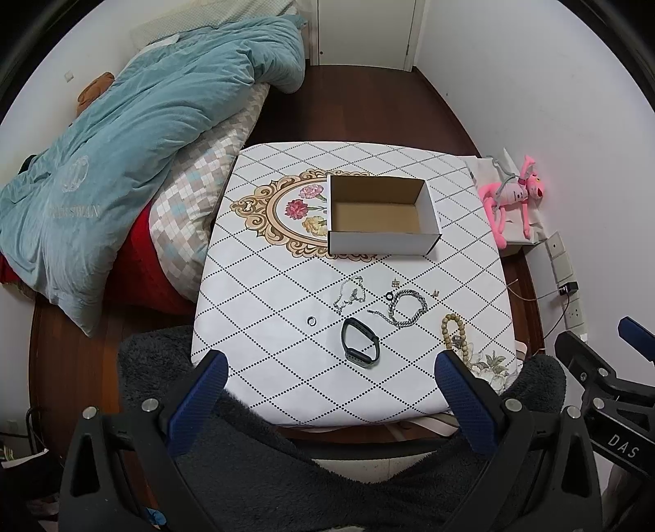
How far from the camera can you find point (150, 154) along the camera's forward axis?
352 mm

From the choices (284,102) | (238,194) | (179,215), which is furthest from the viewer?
(284,102)

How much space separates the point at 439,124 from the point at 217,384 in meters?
1.757

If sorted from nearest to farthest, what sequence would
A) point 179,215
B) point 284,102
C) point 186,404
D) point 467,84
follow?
point 186,404 < point 179,215 < point 467,84 < point 284,102

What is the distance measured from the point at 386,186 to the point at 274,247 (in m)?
0.228

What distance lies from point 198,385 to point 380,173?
0.522 metres

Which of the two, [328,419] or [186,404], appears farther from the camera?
[328,419]

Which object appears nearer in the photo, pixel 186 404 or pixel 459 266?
pixel 186 404

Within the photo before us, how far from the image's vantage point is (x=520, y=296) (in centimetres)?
84.5

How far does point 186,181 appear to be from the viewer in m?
0.444

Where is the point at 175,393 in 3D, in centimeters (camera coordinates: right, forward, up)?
(-5.5, 7.0, -4.1)

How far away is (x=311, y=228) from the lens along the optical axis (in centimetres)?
44.1

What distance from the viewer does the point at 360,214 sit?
450 mm

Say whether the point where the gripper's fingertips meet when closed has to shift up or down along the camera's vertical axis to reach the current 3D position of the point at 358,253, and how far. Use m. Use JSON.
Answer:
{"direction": "up", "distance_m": 0.077}

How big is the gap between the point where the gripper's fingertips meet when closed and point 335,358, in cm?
24.1

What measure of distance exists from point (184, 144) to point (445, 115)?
5.474ft

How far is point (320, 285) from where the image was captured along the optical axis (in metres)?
0.401

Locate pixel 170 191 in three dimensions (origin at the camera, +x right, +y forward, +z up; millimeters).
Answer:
(-331, 426, 182)

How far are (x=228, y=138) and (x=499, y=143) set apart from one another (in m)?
1.161

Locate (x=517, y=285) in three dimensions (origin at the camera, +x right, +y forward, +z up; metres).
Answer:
(0.802, 0.860, -0.028)

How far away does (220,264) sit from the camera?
0.412 m

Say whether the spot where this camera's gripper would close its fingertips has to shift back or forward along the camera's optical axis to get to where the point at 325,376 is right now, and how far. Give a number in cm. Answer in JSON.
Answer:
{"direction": "forward", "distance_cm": 21.7}

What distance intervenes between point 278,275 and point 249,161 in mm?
299

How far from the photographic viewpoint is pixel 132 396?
0.238 meters

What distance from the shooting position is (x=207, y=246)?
46.1cm

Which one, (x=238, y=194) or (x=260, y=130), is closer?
(x=238, y=194)

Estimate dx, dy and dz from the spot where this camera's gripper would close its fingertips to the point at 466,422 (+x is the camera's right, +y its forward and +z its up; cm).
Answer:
(5.2, -5.8, -2.0)
